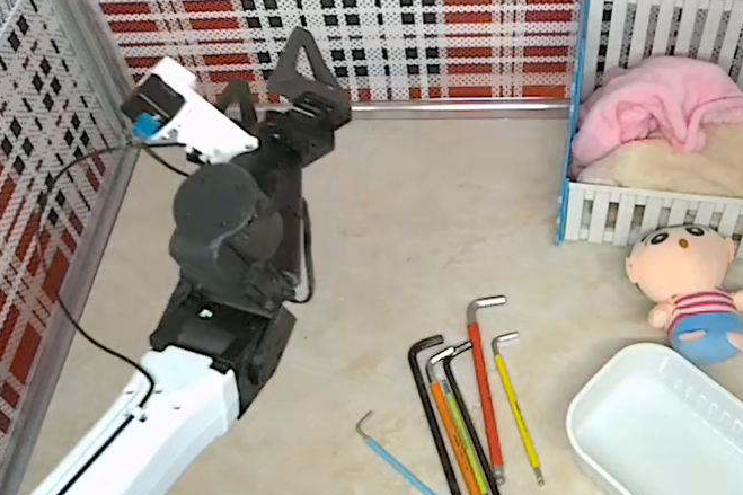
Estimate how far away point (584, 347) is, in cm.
99.6
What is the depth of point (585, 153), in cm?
107.5
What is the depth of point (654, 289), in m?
0.96
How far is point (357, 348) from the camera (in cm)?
98.9
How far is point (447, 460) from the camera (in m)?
0.90
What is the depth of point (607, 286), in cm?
105.2
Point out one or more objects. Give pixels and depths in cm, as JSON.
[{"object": "long black hex key", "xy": [413, 354], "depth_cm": 97.5}, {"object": "blue white toy crib", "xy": [682, 124], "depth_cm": 102.3}]
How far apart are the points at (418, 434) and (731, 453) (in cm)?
34.3
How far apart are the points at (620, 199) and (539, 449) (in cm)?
31.2
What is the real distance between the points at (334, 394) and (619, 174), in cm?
42.6
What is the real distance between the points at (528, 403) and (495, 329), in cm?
10.1
